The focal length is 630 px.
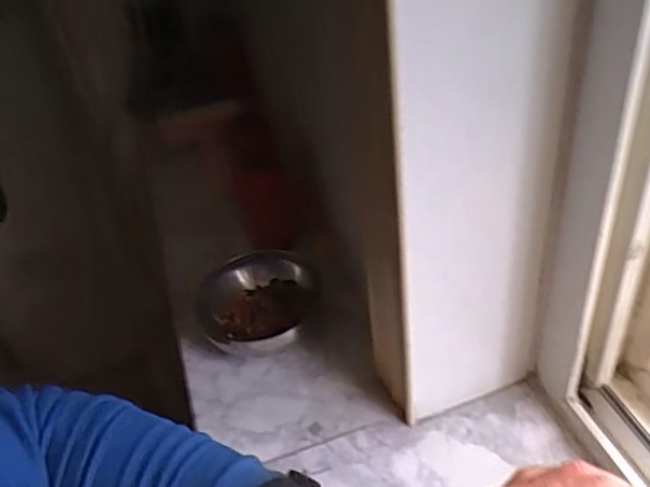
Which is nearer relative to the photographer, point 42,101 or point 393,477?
point 393,477

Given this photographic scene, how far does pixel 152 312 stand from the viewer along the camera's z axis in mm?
1319

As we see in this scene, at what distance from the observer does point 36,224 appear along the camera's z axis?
4.196ft

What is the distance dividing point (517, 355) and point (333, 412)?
0.15 metres

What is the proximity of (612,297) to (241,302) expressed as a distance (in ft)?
1.00

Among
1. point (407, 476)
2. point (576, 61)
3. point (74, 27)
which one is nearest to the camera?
point (576, 61)

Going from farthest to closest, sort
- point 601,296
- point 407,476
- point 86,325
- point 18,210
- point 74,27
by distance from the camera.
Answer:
point 86,325, point 18,210, point 74,27, point 407,476, point 601,296

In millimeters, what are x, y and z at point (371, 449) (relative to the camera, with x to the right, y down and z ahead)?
(34, 151, 463)

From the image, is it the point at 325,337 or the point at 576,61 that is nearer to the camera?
the point at 576,61

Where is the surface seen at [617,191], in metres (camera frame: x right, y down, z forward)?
(0.159, -0.028, 0.342)

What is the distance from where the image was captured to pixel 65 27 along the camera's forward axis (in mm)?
744

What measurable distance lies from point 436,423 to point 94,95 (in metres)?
0.61

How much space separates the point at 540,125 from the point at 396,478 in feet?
0.86

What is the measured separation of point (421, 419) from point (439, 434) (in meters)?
0.02

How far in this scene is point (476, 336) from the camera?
0.45 m

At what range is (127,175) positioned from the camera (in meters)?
0.89

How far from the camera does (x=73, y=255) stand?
130.0cm

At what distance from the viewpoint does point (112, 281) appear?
130.6cm

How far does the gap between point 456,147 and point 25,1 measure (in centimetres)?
65.1

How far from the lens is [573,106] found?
343 millimetres

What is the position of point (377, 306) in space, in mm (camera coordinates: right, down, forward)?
(43, 52, 522)

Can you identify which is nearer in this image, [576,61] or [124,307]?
[576,61]

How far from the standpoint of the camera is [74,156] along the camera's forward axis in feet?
3.06
